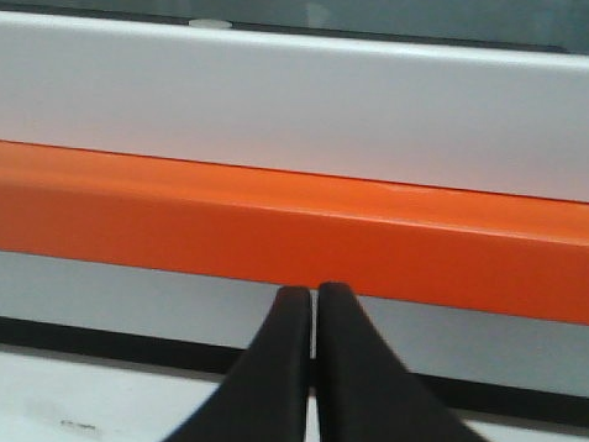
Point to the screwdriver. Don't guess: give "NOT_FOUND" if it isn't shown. NOT_FOUND
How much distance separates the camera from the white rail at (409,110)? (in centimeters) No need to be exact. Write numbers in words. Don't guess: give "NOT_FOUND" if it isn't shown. seventeen centimetres
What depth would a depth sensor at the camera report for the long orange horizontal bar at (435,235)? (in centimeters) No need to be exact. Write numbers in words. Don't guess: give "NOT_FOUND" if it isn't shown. sixteen centimetres
